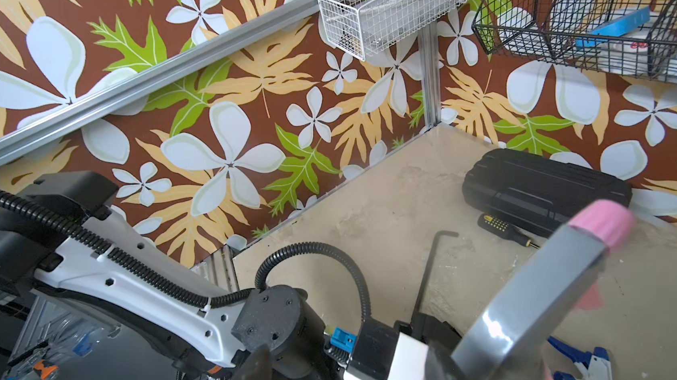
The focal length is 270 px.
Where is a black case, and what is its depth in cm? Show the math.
Pixel: (533, 190)
Edges: (536, 234), (554, 161)
Size in the image = √((554 − 536)² + (234 − 161)²) = 75 px
Real size ≈ 14.3 cm
Distance from the camera = focal length × real size ÷ size in the image = 270 × 14.3 ÷ 75 = 51.5 cm
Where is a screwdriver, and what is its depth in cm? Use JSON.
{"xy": [501, 229], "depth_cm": 51.5}
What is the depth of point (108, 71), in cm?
45.9
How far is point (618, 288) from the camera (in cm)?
41.8
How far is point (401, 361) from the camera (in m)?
0.167
